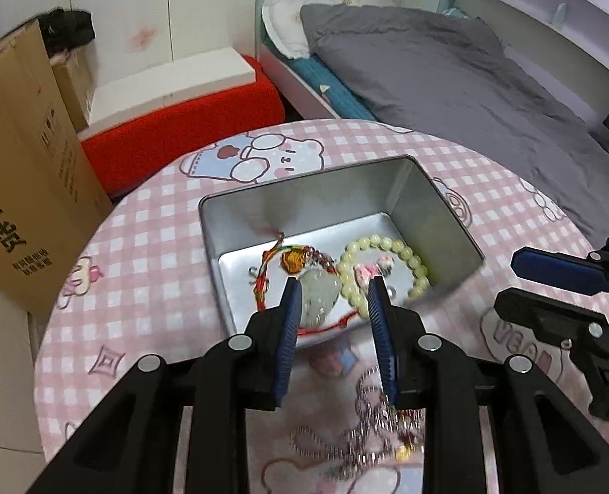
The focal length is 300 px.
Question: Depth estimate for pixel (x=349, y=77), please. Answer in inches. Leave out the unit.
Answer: 32

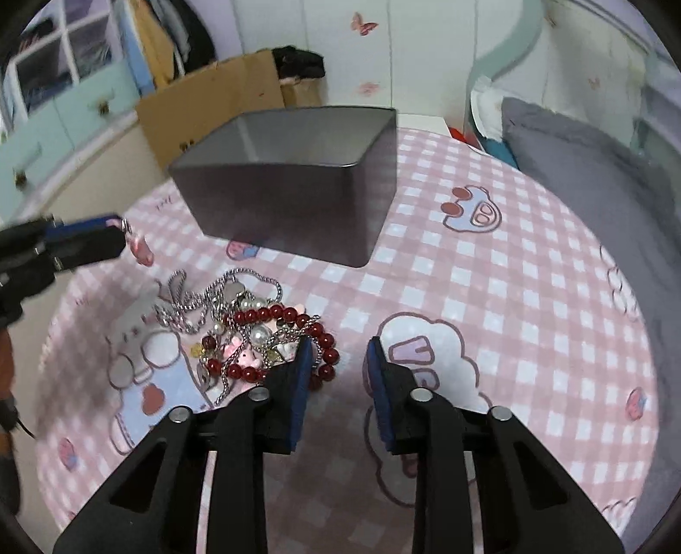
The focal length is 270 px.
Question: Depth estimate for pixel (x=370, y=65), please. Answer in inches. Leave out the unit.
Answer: 38

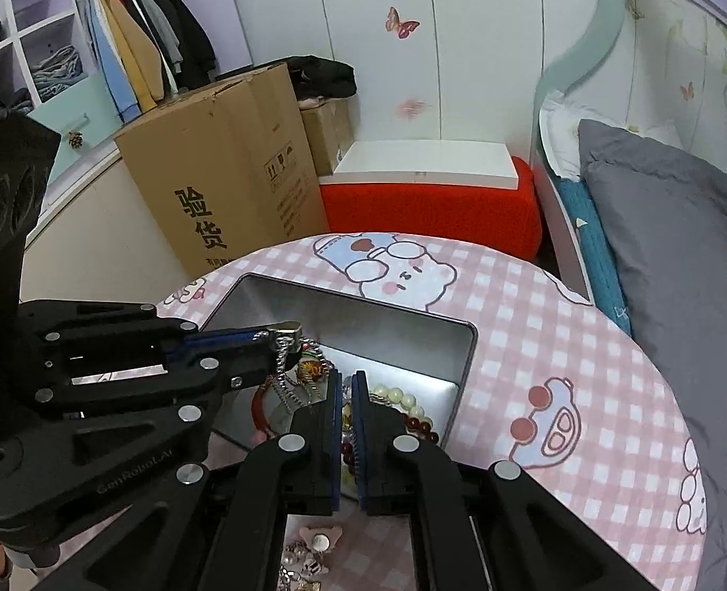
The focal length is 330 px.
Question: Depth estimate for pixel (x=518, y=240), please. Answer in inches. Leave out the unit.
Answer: 41

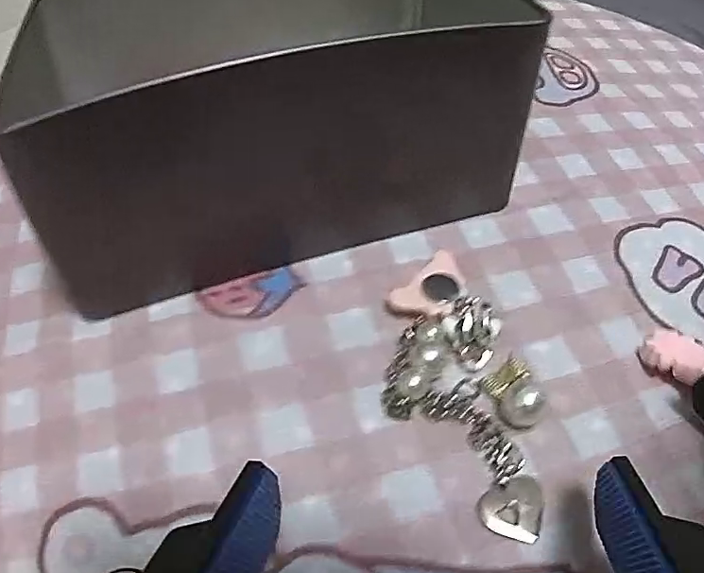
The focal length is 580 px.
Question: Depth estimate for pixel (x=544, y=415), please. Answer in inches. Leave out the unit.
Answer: 5

